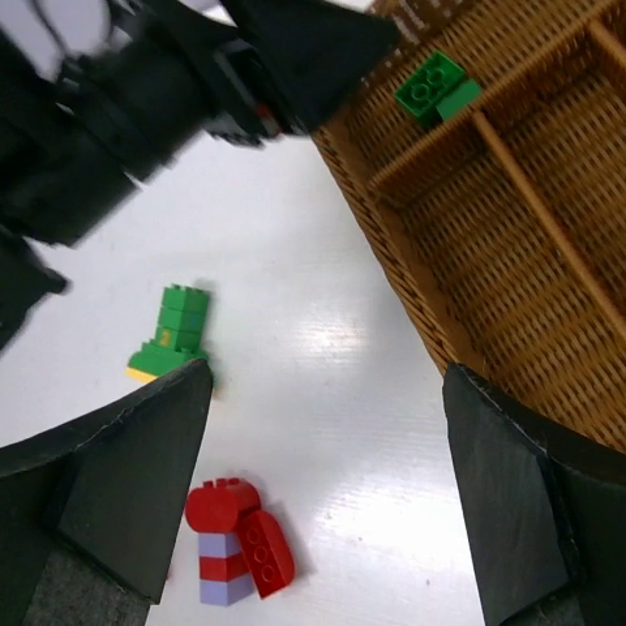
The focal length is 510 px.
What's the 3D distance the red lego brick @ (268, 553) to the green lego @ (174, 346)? ~207 mm.
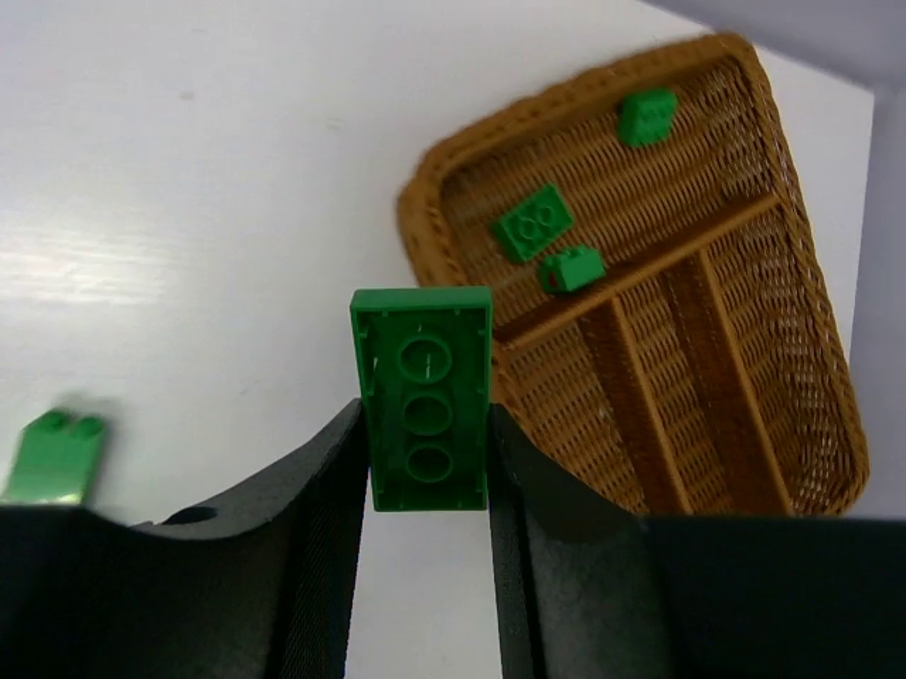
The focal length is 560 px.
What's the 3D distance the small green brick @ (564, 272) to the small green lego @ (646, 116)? ~130 mm.
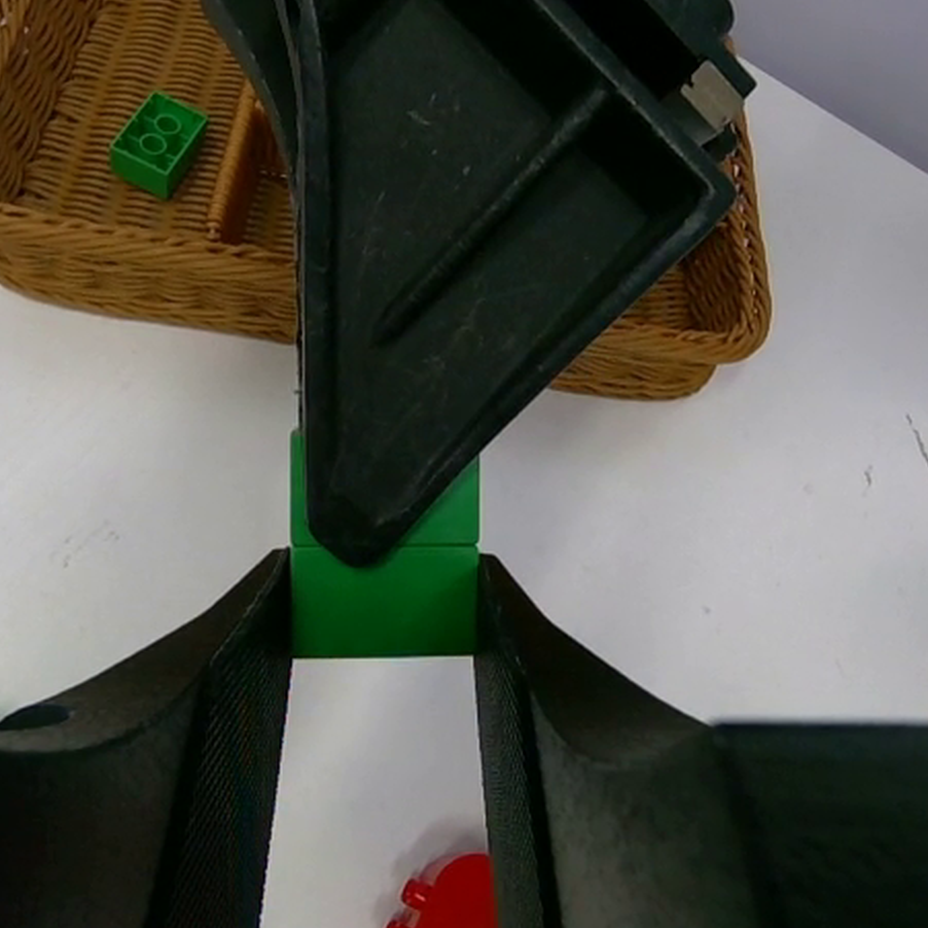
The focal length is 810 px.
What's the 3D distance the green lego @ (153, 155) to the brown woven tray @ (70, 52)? ~100 mm.
